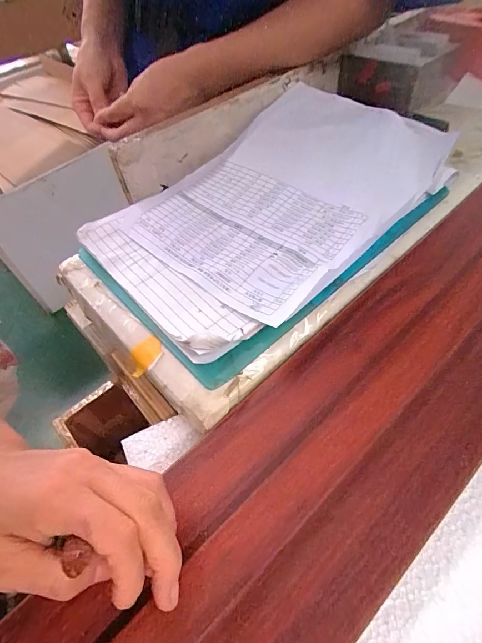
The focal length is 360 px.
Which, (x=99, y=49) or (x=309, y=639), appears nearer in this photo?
(x=309, y=639)

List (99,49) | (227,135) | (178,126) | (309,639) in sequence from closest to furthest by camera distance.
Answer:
(309,639), (178,126), (227,135), (99,49)

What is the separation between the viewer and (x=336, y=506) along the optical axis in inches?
8.08

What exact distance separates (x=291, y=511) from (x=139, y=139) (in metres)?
0.35

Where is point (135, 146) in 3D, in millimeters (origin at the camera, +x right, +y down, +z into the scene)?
(-105, -175, 359)

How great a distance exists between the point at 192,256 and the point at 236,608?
9.87 inches

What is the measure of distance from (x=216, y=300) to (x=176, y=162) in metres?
0.19

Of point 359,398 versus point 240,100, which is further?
point 240,100

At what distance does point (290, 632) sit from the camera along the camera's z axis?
178 mm

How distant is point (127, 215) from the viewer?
363 millimetres

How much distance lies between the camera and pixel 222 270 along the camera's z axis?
306mm

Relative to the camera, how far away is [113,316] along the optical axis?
308 millimetres

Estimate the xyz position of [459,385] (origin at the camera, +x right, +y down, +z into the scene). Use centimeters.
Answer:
(15.0, 4.4, 24.6)

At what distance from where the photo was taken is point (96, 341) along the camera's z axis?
0.38 metres

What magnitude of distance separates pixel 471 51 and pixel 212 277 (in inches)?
20.74

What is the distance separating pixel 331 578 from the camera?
0.617 ft

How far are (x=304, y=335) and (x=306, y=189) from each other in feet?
0.50

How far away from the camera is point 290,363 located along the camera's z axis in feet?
0.90

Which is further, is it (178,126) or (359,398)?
(178,126)

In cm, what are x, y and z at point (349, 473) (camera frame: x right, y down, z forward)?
(6.5, 9.1, 21.4)

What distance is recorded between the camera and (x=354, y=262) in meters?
0.30

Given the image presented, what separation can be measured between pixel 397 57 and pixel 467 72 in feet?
0.42

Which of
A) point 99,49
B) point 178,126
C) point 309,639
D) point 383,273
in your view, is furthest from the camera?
point 99,49
